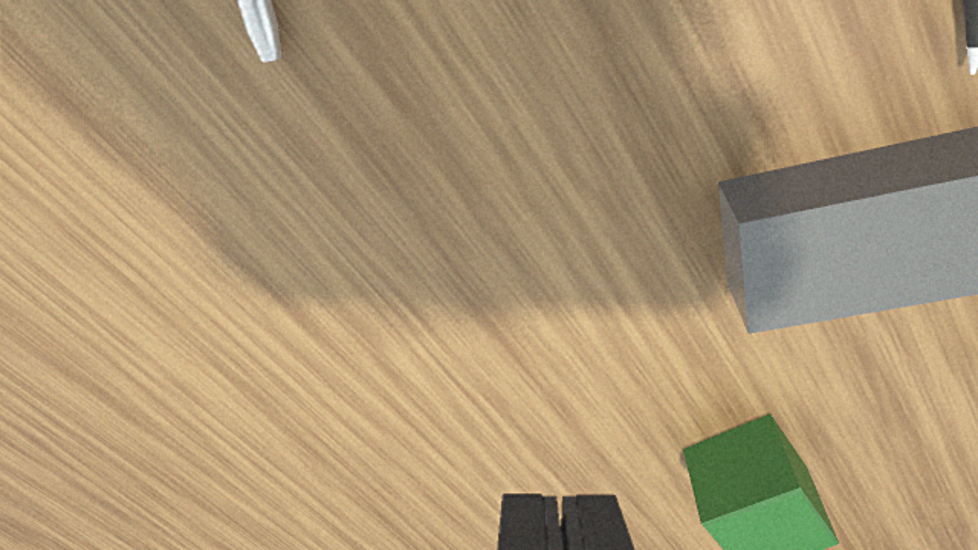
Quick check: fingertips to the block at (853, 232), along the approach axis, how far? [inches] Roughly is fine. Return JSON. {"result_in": 2}
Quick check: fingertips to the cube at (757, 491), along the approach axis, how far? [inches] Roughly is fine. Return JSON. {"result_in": 3}
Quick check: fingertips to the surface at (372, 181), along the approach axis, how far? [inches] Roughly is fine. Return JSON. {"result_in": 3}
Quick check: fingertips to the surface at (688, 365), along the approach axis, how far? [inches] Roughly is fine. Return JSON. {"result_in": 4}
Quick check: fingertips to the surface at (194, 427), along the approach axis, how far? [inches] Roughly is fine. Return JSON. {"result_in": 4}
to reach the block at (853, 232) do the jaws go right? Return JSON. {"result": true}
